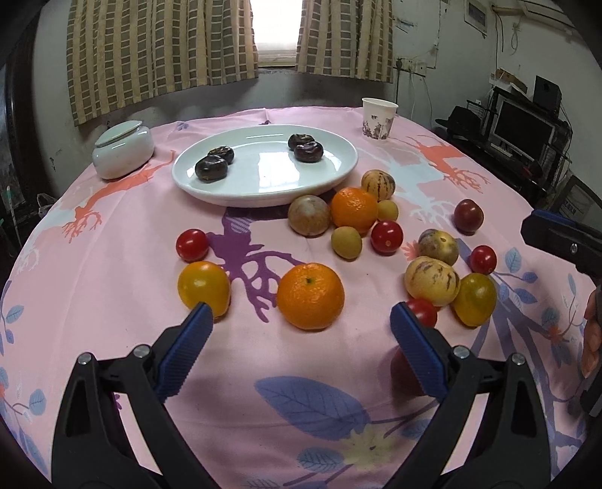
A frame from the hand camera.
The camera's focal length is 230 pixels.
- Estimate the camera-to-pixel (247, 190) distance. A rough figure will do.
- Close to 27 centimetres.
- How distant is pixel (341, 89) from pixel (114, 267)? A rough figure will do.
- Close to 115 centimetres.
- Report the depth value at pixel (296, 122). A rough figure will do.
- Roughly 48 centimetres.
